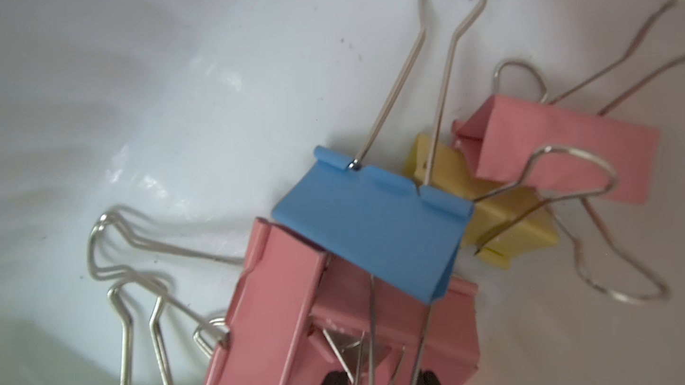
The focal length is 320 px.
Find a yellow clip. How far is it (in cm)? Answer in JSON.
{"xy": [532, 235], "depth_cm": 9.8}
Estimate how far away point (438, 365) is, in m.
0.099
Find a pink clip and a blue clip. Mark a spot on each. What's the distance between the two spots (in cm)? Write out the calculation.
Pink clip: pixel (283, 266), depth: about 9.0 cm
Blue clip: pixel (362, 213), depth: about 8.6 cm
Difference across the image: about 2.7 cm
Depth difference = 9.0 - 8.6 = 0.4 cm
Total distance = sqrt(difference across the image^2 + depth difference^2) = sqrt(2.7^2 + 0.4^2) = 2.7 cm
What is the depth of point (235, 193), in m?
0.104
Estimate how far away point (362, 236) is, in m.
0.083
